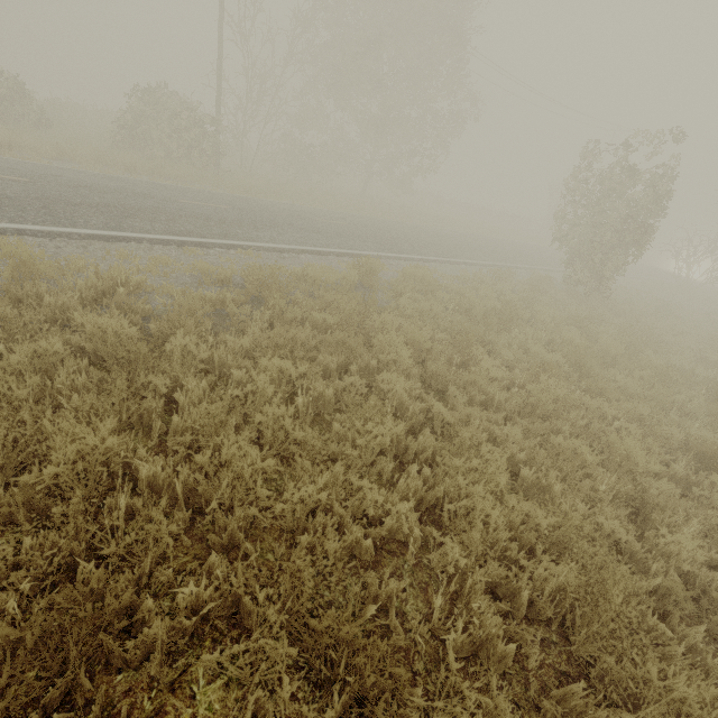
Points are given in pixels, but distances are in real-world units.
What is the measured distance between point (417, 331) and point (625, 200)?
1361 cm

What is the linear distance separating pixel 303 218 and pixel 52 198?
757 cm

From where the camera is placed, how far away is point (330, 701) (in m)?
2.25

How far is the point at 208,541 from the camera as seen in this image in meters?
2.91

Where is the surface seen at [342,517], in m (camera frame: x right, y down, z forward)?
(-0.15, 1.42, 3.20)

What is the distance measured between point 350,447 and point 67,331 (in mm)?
3737

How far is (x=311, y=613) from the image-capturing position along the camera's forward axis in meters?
2.65

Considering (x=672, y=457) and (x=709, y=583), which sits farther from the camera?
(x=672, y=457)

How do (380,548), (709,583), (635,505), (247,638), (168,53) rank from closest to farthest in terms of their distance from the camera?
(247,638)
(380,548)
(709,583)
(635,505)
(168,53)

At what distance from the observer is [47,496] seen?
2.53 meters

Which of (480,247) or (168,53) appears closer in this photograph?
(480,247)

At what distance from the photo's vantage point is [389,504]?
3.27 m

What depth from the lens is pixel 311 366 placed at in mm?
4801

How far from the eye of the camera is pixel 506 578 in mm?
3279

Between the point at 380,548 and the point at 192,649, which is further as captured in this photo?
the point at 380,548

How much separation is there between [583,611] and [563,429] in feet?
9.52

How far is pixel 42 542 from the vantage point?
2.35 metres

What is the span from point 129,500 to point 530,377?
600 cm

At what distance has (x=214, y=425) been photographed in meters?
3.54

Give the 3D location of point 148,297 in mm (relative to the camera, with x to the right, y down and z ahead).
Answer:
(-3415, -993, 5828)

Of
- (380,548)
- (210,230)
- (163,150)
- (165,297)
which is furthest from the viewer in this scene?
(163,150)

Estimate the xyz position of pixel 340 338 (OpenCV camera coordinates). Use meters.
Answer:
(-0.28, -0.32, 5.46)
